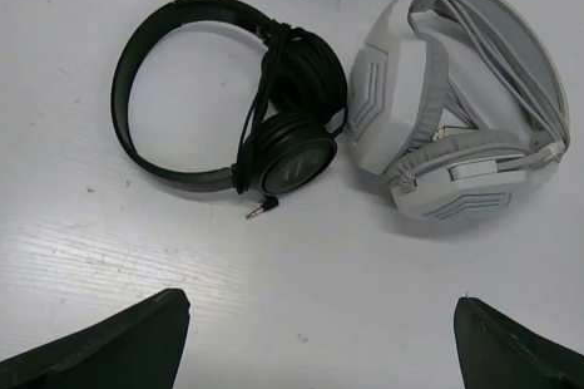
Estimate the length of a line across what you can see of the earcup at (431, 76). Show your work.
Actual span: about 7.8 cm
Opposite edges: (426, 143), (434, 38)
Span in the image = sqrt((434 - 426)^2 + (143 - 38)^2) = 105 px
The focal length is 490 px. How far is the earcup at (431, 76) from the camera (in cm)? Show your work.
Distance = focal length * actual span / span in the image = 490 * 7.8 / 105 = 36.4 cm
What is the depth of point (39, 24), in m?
0.364
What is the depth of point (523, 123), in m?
0.453
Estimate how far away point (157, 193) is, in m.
0.368
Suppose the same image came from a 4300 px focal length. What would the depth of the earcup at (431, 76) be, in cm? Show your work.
Distance = focal length * actual span / span in the image = 4300 * 7.8 / 105 = 319.4 cm
